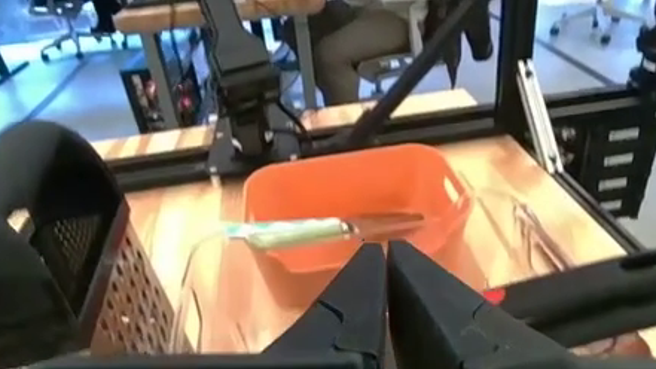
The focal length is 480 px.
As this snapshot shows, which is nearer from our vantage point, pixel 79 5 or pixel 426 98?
pixel 426 98

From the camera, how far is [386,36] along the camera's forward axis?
81.23 inches

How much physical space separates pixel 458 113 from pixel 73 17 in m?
4.34

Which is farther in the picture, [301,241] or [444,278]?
[301,241]

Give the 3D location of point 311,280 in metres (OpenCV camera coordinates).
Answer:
(-0.014, 0.083, 0.417)

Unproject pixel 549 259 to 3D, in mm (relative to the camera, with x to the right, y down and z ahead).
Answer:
(214, 72, 456)

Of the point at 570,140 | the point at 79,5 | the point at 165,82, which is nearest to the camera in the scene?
the point at 570,140

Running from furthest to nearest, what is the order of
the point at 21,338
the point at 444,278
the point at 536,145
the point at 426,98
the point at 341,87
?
1. the point at 341,87
2. the point at 426,98
3. the point at 536,145
4. the point at 21,338
5. the point at 444,278

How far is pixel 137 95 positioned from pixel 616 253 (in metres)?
2.48

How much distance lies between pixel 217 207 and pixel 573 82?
2746 millimetres

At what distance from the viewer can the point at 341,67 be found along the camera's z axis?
6.976ft

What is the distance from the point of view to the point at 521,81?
2.024 ft

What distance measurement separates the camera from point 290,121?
0.68 meters

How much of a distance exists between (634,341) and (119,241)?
14.44 inches

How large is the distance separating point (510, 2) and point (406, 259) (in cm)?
57.9

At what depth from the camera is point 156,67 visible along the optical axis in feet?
6.26

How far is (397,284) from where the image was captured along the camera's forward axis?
0.283ft

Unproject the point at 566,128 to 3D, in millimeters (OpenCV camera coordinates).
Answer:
(340, -80, 673)

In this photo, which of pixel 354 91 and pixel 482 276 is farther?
pixel 354 91

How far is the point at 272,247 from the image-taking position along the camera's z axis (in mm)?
404

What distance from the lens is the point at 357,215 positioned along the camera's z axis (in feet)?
1.75

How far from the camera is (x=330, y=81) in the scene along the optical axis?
2.17 meters

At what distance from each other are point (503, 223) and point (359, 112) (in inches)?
14.10
